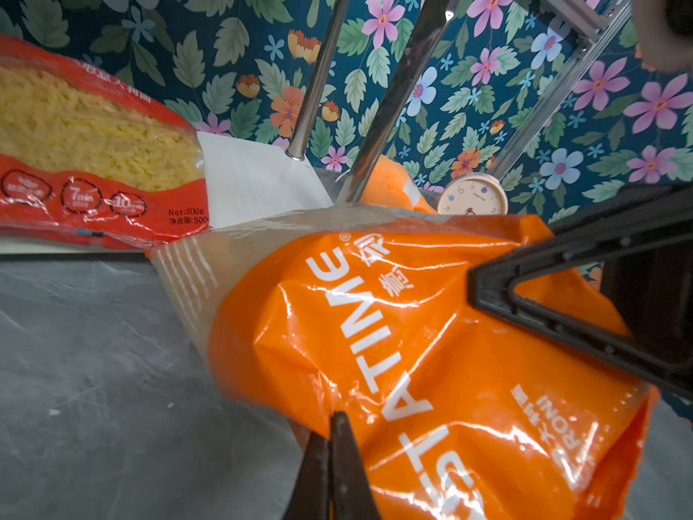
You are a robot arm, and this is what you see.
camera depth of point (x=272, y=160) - 40 centimeters.
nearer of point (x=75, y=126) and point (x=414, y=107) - Point (x=75, y=126).
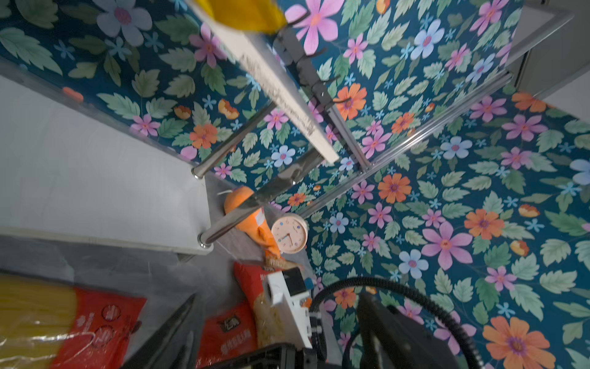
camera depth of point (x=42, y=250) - 26 centimeters.
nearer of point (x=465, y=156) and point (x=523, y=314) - Point (x=523, y=314).
